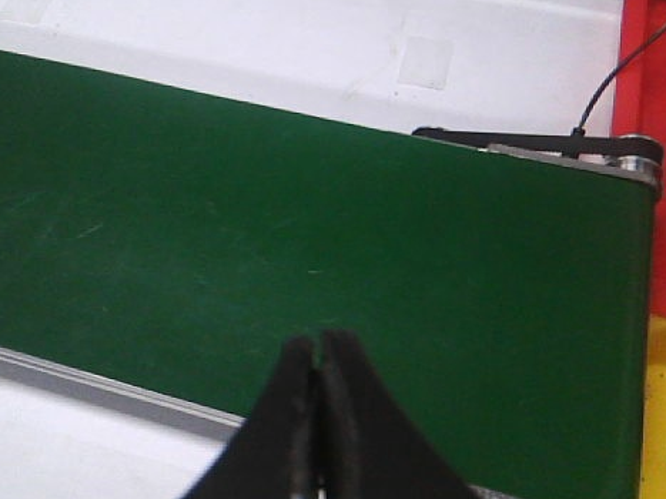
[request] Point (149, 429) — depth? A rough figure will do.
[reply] 0.35 meters.
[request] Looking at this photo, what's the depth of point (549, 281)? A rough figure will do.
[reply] 0.30 meters.
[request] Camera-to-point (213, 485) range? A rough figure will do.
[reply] 0.07 meters.
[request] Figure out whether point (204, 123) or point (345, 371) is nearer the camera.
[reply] Point (345, 371).
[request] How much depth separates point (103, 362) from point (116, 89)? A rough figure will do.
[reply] 0.06 meters.
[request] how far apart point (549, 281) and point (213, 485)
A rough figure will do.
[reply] 0.25 meters.
